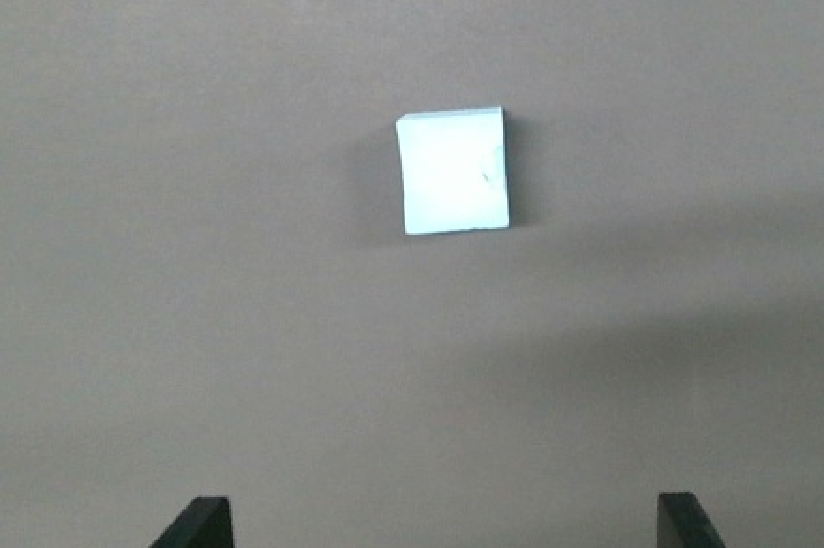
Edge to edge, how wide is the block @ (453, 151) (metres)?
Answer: 0.057 metres
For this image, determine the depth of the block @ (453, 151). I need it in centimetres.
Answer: 40.1 centimetres
